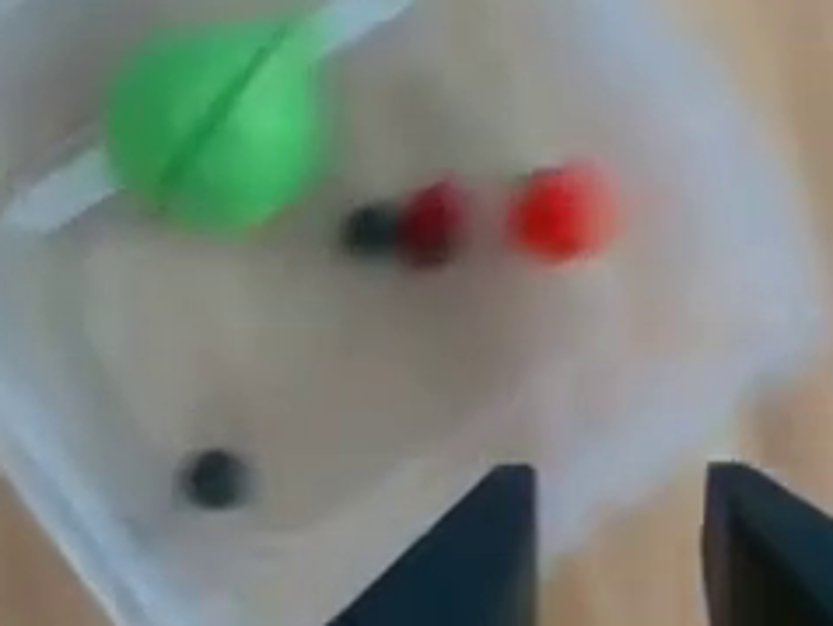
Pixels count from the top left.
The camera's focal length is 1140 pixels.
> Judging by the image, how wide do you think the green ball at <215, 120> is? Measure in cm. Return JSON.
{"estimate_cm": 5}
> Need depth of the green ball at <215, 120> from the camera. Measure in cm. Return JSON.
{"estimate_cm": 26}
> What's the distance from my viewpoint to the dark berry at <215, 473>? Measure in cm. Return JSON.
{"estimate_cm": 29}
